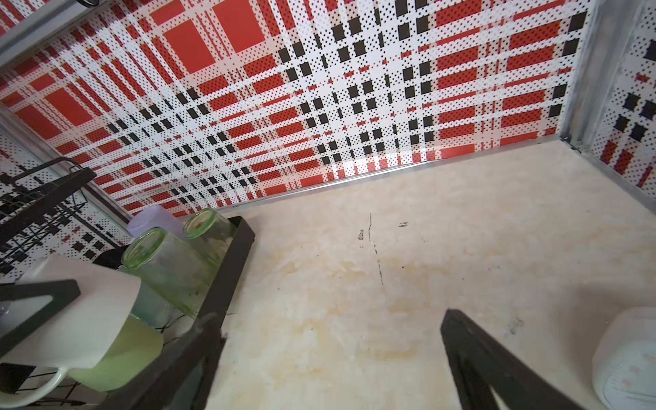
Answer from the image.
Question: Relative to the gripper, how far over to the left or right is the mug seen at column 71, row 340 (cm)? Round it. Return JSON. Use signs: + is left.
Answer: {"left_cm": 23}

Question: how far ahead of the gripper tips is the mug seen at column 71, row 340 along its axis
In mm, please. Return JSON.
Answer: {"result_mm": 65}

